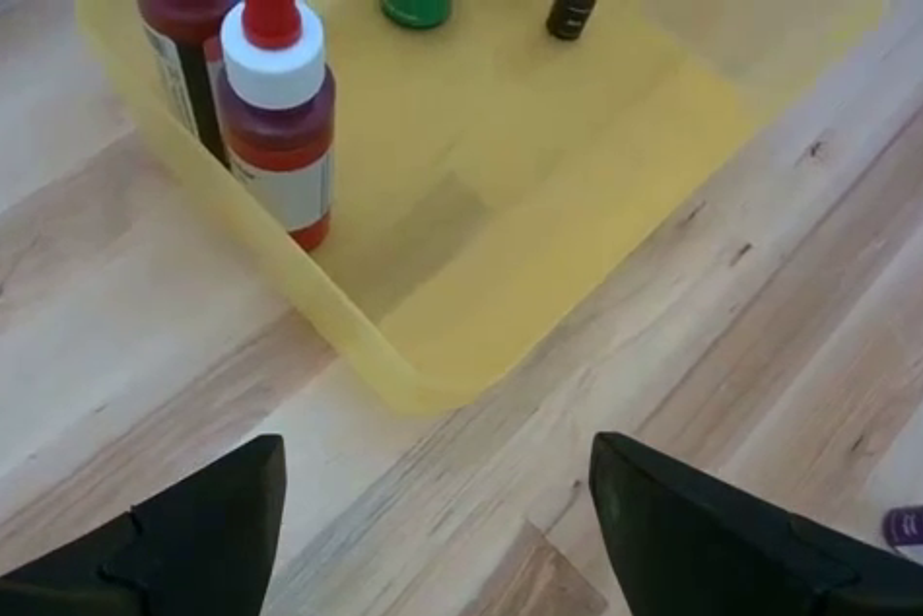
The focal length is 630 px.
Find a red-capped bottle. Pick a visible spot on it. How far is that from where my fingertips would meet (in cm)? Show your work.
Where the fingertips would meet: at (443, 466), depth ~ 11.0 cm
Red-capped bottle: at (278, 78), depth ~ 15.9 cm
Forward = object depth - fingertip depth = 15.9 - 11.0 = 4.9 cm
Right of the fingertips ~ -3.7 cm
Down from the fingertips ~ -8.9 cm
Straight-line distance = sqrt(forward**2 + right**2 + down**2) = sqrt(4.9**2 + (-3.7)**2 + (-8.9)**2) = 10.8 cm
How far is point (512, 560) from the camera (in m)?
0.22
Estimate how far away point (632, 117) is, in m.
0.29
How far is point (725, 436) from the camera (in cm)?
24.6
